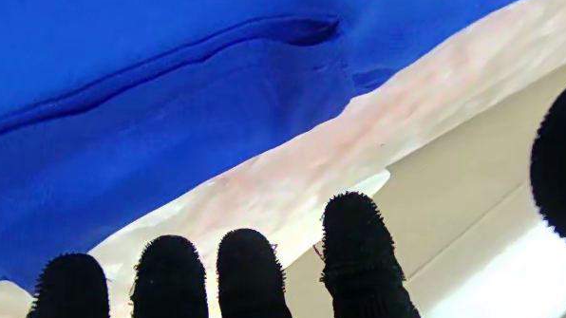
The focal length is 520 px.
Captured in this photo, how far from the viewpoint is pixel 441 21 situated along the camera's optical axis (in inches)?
10.28

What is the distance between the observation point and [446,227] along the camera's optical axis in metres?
0.368

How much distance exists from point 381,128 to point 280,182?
0.246 feet

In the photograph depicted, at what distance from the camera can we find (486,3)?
0.895 feet

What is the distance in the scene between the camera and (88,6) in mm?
154

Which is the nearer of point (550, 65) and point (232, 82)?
point (232, 82)

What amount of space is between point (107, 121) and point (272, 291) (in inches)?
4.10

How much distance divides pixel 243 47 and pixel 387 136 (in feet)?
0.575

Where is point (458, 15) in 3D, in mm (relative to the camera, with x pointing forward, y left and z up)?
(265, -86, 69)

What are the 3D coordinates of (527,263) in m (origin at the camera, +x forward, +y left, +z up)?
(0.348, -0.165, -0.071)

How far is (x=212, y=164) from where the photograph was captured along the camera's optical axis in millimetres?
245

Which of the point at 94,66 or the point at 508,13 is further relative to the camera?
the point at 508,13

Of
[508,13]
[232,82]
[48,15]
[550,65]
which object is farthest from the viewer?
[550,65]

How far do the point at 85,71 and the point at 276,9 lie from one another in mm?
72

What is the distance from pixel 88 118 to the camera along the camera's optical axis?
0.595 feet

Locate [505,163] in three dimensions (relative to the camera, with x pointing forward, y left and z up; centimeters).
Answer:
(38.8, -16.4, -0.5)

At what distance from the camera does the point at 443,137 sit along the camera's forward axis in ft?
1.338

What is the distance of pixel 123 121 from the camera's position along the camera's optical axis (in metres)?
0.194

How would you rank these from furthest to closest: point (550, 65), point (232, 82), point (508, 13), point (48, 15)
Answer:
1. point (550, 65)
2. point (508, 13)
3. point (232, 82)
4. point (48, 15)

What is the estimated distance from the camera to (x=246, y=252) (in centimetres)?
12.2

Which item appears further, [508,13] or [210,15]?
[508,13]

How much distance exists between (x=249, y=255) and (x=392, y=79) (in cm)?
19.5

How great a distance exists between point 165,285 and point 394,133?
27.0cm
